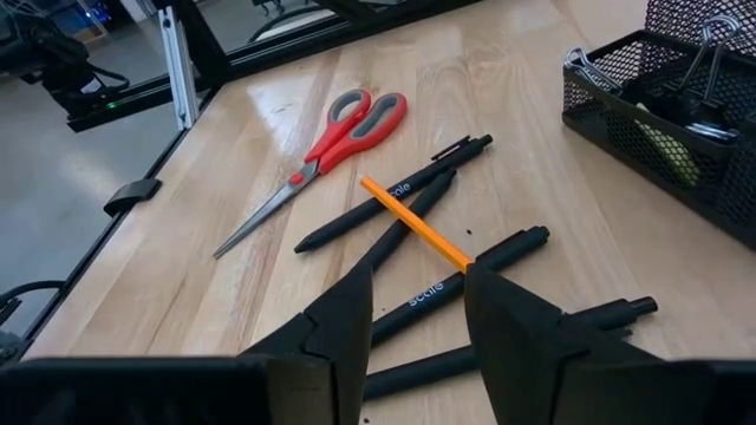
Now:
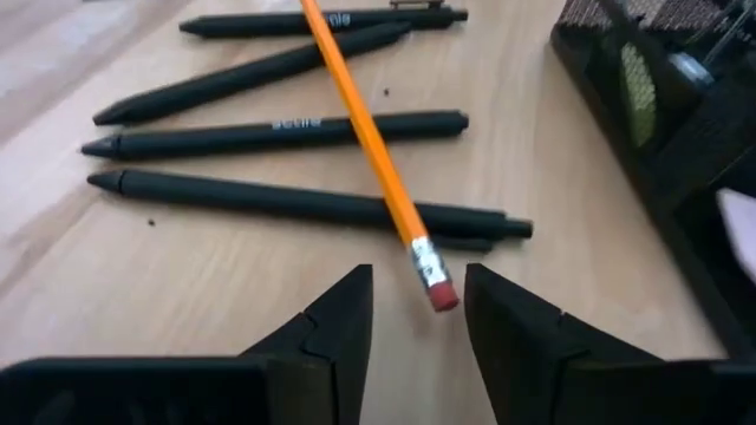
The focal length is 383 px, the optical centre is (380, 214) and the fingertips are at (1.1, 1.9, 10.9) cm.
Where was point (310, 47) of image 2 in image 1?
[395, 223]
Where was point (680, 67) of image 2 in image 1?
[700, 136]
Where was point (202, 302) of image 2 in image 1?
out of view
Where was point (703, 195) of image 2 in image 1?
out of view
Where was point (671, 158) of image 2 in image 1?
[735, 199]
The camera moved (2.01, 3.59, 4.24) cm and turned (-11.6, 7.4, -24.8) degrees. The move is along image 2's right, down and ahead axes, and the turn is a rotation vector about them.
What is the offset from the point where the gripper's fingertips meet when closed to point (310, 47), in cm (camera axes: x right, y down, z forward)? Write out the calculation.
Same point in image 1: (395, 223)
Lens distortion: small
Corrected for the turn = (395, 223) rotated by (11.6, -7.4, 24.8) degrees = (358, 142)
Shift in y = 142 - 47 = 95 px
Pixels from centre = 142 - 214 = -72 px
Depth = (focal length * move down - pixels from centre * move ahead) / shift = (383 * 3.59 - (-72) * 4.24) / 95 = (1374.97 - (-305.28)) / 95 = 1680.25 / 95 = 17.7 cm
Right of the camera = (x - centre x) * depth / focal length = (310 - 380) * 17.7 / 383 = -3.2 cm
Down from the camera = (y - centre y) * depth / focal length = (47 - 214) * 17.7 / 383 = -7.7 cm
Offset = (right, down, depth) - fingertips = (-3.2, -7.7, 17.7) - (1.1, 1.9, 10.9) = (-4.3, -9.6, 6.8) cm
Would closing now pinch that exact spot? no
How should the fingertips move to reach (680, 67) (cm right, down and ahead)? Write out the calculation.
Same point in image 1: (700, 136)
Lens distortion: small
Corrected for the turn = (700, 136) rotated by (11.6, -7.4, 24.8) degrees = (650, 190)
Shift in y = 190 - 67 = 123 px
Pixels from centre = 190 - 214 = -24 px
Depth = (focal length * move down - pixels from centre * move ahead) / shift = (383 * 3.59 - (-24) * 4.24) / 123 = (1374.97 - (-101.76)) / 123 = 1476.73 / 123 = 12.0 cm
Right of the camera ~ 9.6 cm
Down from the camera ~ -4.7 cm
Offset = (right, down, depth) - fingertips = (9.6, -4.7, 12.0) - (1.1, 1.9, 10.9) = (8.5, -6.6, 1.1) cm
Would closing now pinch that exact spot? no
